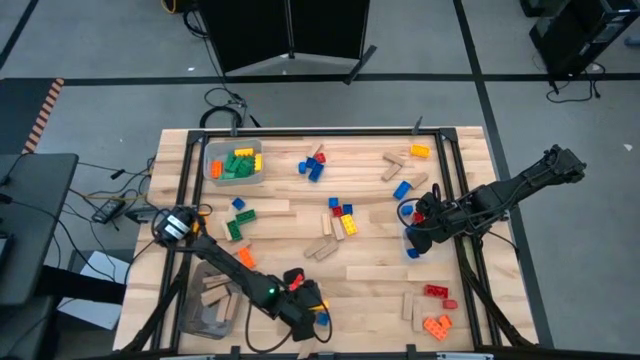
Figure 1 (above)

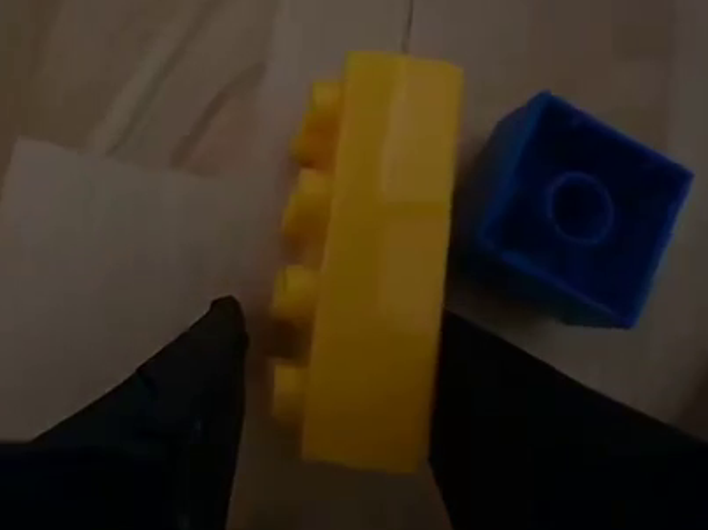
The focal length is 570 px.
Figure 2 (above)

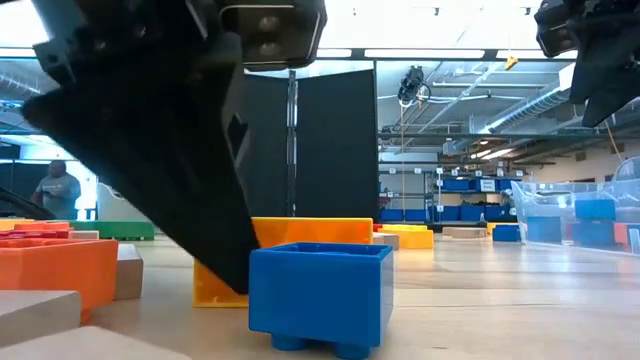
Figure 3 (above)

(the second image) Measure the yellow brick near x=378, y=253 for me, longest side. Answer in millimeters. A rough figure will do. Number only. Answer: 64
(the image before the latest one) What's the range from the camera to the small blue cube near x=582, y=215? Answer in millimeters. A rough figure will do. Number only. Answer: 104
